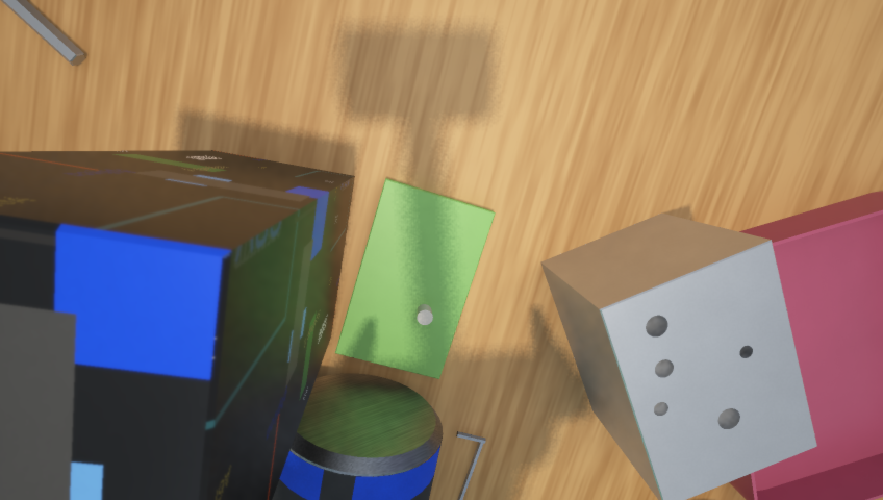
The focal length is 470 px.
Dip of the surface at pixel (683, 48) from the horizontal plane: 0 degrees
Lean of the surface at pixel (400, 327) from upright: 90 degrees
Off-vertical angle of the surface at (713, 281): 90 degrees
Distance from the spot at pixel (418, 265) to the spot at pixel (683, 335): 12 cm
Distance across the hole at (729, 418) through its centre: 1 cm
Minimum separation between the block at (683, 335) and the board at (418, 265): 3 cm
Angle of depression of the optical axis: 77 degrees
